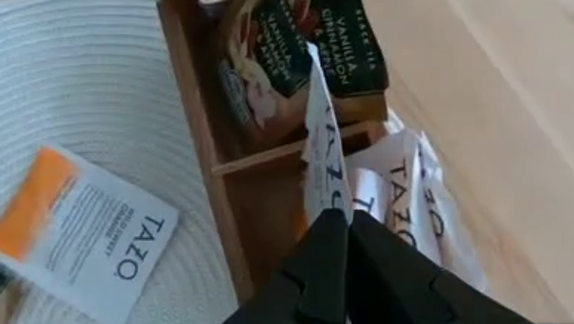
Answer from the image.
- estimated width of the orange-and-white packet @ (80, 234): 8 centimetres
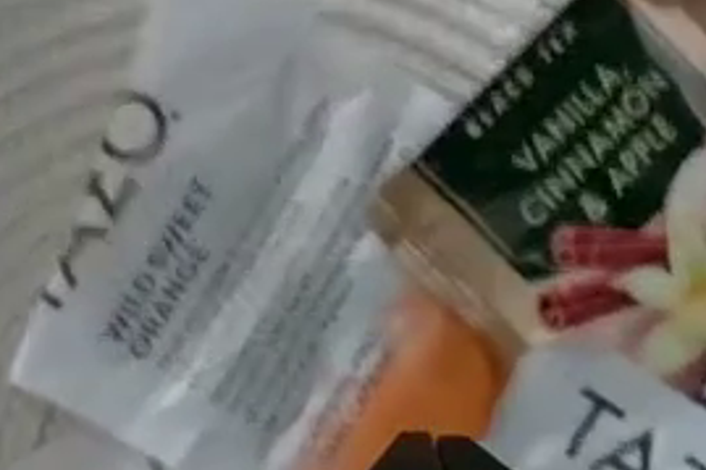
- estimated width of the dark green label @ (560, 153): 4 centimetres
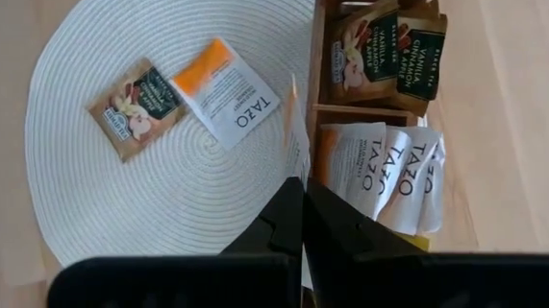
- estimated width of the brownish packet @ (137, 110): 8 centimetres
